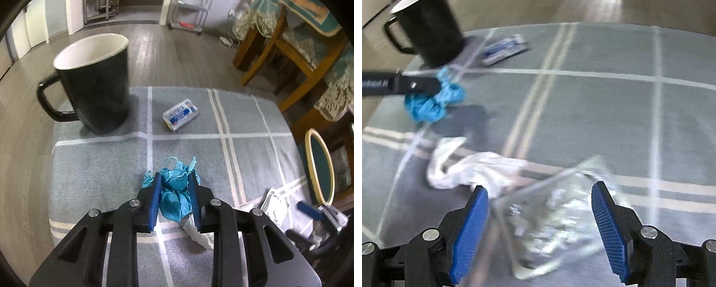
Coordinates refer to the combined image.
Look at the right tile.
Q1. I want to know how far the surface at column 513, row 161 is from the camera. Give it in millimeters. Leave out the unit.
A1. 204

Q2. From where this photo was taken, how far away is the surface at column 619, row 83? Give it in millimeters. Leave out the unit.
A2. 224

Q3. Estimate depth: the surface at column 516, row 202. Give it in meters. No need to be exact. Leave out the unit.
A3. 0.18

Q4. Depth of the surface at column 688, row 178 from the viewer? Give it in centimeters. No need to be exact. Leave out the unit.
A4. 16

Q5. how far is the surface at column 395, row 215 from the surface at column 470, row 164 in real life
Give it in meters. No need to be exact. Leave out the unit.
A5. 0.10

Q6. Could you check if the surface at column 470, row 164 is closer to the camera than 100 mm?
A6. no

